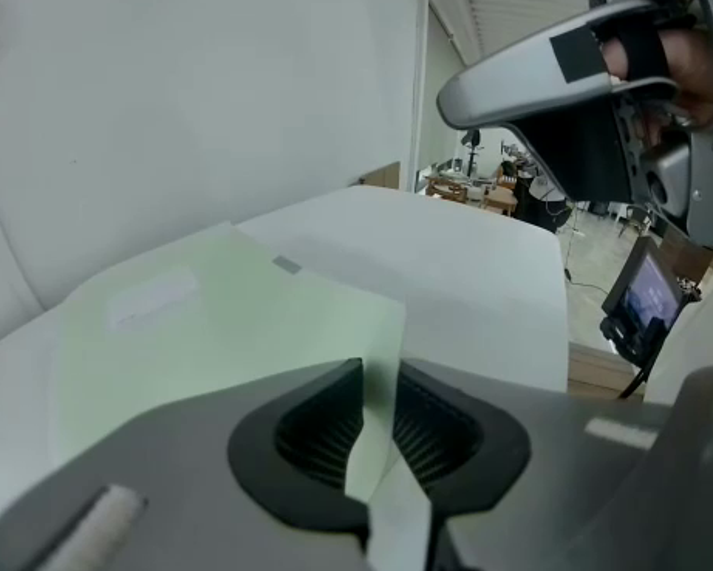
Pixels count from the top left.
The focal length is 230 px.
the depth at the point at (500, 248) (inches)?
14.9 in
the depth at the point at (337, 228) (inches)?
17.6 in
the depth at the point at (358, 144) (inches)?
35.1 in
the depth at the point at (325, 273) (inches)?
12.9 in
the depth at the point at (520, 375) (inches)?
7.4 in
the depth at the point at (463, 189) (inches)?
77.0 in
